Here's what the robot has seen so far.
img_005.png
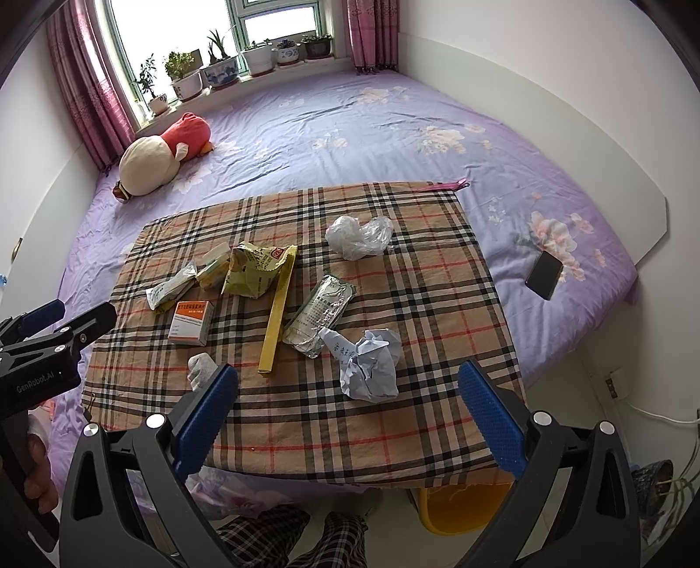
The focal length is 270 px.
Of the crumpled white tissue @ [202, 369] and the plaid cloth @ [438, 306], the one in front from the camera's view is the crumpled white tissue.
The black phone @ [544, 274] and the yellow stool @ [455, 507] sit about 0.682 m from each other.
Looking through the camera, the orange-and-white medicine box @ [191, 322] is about 0.265 m away.
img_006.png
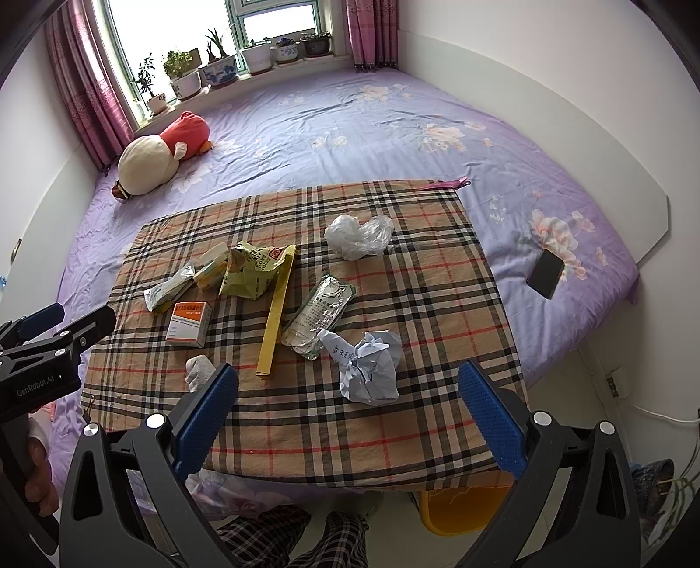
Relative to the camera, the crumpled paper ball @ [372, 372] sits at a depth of 0.200 m.
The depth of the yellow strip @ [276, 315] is 0.254 m.
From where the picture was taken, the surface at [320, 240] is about 0.331 m away.
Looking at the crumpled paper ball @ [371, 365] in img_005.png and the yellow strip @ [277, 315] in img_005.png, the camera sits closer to the crumpled paper ball.
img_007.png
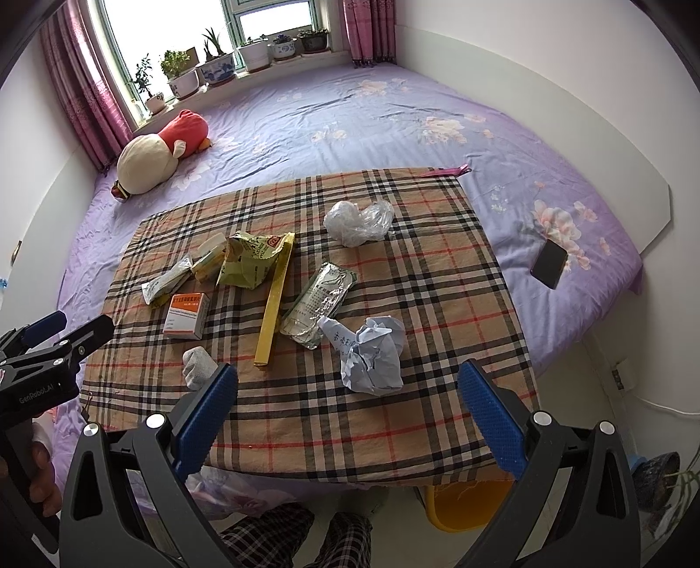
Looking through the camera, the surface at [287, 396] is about 0.219 m away.
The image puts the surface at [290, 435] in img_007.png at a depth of 0.200 m.
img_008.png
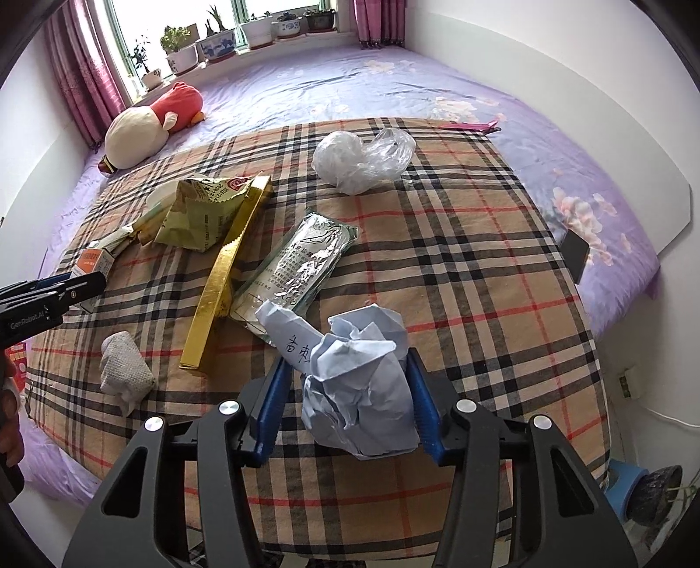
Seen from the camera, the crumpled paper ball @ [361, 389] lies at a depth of 0.082 m.
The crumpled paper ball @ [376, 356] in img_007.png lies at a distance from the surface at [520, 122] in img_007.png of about 1.209 m.
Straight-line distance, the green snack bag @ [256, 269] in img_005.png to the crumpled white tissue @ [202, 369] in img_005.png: 0.117 m.
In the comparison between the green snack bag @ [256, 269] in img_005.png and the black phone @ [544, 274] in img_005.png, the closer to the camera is the green snack bag.
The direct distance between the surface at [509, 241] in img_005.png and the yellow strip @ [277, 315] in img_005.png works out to 0.636 m.
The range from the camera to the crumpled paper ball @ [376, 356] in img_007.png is 0.192 m.
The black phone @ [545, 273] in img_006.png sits 0.557 m from the camera.
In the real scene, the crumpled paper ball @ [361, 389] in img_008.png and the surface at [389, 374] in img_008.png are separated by 0.010 m, point to point.
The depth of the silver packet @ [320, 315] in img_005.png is 0.268 m.
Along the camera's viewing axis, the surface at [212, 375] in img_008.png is 0.134 m out.
